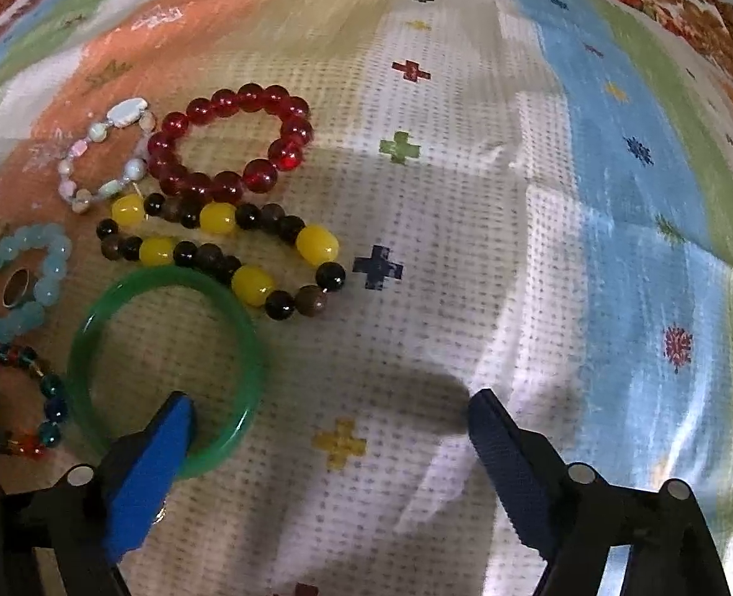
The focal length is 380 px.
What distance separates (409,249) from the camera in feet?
0.434

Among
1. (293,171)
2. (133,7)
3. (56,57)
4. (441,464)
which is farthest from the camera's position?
(133,7)

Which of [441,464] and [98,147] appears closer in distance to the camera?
[441,464]

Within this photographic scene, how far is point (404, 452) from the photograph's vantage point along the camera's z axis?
10.9 cm

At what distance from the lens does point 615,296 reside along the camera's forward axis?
0.439 ft

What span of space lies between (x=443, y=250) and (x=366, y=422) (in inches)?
2.54

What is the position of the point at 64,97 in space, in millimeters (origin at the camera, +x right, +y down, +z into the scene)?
(-194, -133, 163)

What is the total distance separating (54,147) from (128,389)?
0.153m

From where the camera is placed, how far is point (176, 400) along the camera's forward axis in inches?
3.79

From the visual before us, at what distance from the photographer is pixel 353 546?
0.318 feet

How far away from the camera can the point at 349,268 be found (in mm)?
128

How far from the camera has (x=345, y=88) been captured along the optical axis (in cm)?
16.1

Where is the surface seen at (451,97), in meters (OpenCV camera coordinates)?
(0.043, -0.096, 0.163)

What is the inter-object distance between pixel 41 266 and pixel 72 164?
5.9 cm

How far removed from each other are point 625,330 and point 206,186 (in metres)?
0.176

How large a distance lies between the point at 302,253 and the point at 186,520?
0.317 feet

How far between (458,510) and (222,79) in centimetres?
21.5

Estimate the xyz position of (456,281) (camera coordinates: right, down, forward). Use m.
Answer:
(0.031, -0.006, 0.129)

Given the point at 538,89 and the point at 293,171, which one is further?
the point at 538,89

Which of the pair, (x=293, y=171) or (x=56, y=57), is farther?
(x=56, y=57)

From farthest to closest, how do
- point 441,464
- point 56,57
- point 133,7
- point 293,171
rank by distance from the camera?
point 133,7
point 56,57
point 293,171
point 441,464

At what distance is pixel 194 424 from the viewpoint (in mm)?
106

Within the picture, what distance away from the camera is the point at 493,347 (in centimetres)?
12.2
